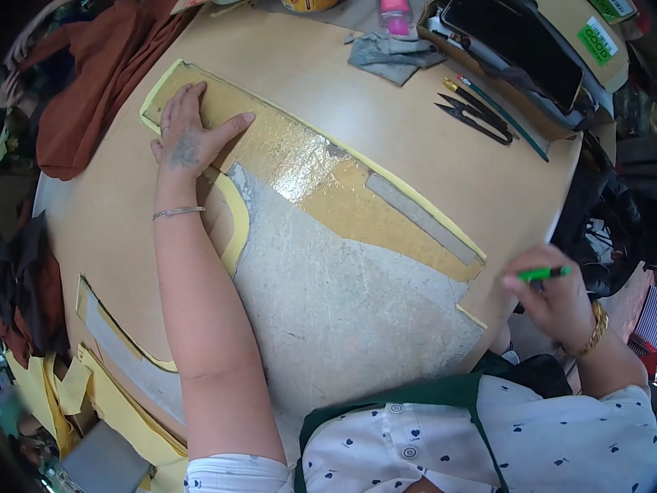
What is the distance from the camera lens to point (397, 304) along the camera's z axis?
246 mm

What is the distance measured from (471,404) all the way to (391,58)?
0.341 metres

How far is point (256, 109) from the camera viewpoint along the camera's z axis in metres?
0.237

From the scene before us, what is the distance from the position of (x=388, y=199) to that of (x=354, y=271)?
78 millimetres

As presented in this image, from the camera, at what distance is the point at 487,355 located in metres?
0.327

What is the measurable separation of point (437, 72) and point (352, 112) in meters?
0.119

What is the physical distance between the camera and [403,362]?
25.3cm

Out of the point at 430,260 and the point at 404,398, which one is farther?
the point at 430,260

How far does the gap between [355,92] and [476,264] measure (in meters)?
0.225

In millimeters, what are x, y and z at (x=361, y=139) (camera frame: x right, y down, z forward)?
(33, -109, 240)

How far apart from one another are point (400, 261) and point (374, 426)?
16.4cm

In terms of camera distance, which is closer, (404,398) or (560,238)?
(404,398)

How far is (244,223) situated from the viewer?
0.811 ft

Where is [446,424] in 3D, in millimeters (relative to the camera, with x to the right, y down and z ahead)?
(93, 145, 150)

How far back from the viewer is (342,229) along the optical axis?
0.244 metres

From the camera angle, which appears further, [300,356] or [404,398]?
[300,356]

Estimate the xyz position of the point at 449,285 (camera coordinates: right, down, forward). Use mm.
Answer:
(126, 40, 240)

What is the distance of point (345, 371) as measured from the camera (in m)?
0.257

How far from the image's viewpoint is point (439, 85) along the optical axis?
0.224 metres

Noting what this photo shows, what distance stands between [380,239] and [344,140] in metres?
0.108

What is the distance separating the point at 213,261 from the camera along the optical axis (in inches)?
8.79
